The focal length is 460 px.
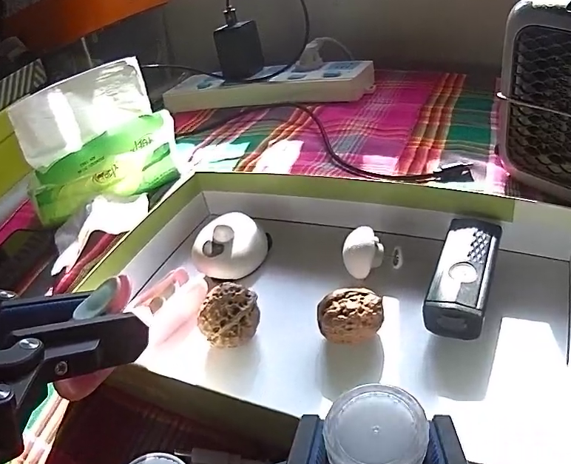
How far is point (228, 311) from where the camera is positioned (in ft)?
0.665

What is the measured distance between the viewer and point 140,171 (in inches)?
14.39

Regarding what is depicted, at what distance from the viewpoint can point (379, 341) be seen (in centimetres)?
20.0

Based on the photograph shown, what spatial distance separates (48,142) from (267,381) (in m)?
0.304

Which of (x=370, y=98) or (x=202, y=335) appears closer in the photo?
(x=202, y=335)

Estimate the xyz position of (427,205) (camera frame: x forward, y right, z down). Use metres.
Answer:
(0.240, 0.076, -0.016)

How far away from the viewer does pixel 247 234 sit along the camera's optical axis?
26.2 cm

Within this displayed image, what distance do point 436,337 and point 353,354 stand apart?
3.9 cm

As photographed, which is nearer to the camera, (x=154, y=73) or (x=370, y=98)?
(x=370, y=98)

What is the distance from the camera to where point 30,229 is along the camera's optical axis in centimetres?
37.3

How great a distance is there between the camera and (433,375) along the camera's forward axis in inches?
7.02

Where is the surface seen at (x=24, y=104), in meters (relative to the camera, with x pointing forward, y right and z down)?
(0.336, -0.226, -0.117)

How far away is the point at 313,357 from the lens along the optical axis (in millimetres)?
201

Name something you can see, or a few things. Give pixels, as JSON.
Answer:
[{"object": "small clear round jar", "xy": [374, 439]}]

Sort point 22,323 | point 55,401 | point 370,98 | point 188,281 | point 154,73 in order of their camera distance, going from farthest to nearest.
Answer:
point 154,73 → point 370,98 → point 188,281 → point 55,401 → point 22,323

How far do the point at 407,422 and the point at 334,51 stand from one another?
1.685ft

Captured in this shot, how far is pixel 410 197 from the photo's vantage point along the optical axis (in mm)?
243
